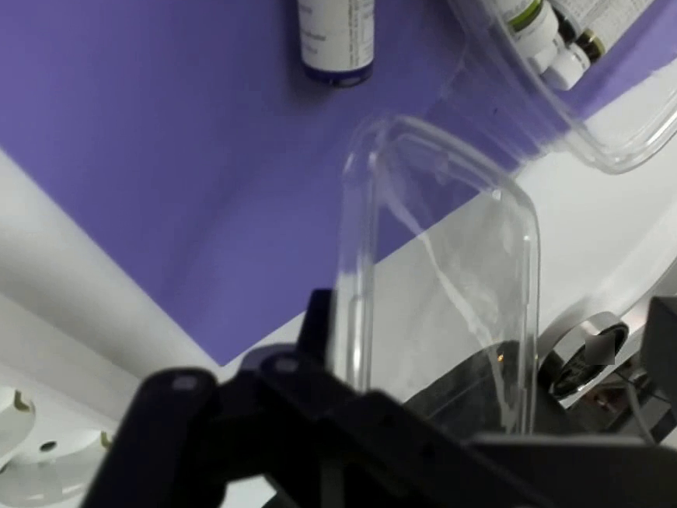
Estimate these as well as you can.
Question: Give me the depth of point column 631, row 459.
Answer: Approx. 90 mm

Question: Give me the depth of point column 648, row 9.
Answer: Approx. 282 mm

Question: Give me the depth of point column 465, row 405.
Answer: Approx. 437 mm

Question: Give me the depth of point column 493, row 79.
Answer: Approx. 258 mm

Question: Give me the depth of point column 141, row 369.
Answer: Approx. 262 mm

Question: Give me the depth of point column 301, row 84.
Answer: Approx. 212 mm

